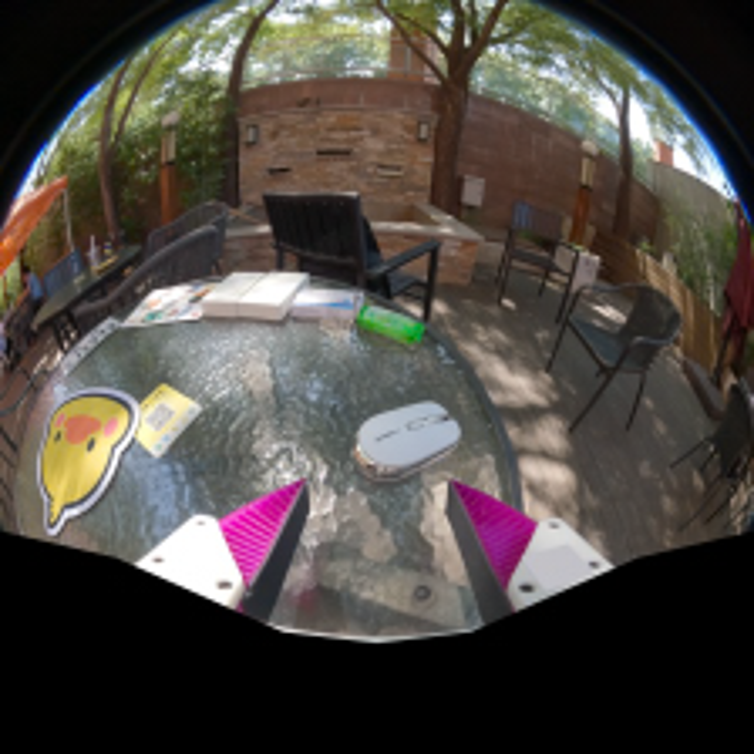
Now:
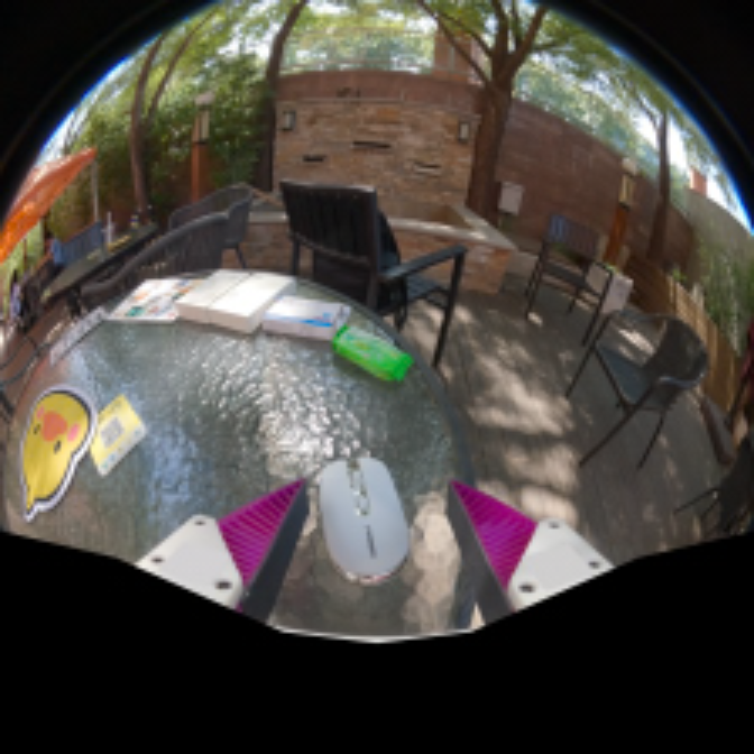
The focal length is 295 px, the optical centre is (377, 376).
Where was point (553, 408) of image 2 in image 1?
[536, 383]
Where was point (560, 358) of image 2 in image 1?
[537, 337]
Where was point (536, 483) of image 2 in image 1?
[531, 451]
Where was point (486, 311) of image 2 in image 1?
[460, 301]
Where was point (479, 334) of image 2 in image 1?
[457, 323]
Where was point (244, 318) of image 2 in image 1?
[275, 307]
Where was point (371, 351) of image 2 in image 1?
[392, 323]
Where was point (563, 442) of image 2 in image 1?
[551, 412]
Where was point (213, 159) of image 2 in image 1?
[181, 180]
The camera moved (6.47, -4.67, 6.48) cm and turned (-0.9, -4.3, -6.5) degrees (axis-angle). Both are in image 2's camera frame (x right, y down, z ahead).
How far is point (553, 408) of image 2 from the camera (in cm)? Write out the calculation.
In image 1: (536, 383)
Lens distortion: too large to triangulate
Estimated depth ≈ 134.4 cm
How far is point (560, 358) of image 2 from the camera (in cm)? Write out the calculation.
In image 1: (537, 337)
Lens distortion: too large to triangulate
Estimated depth ≈ 169.4 cm
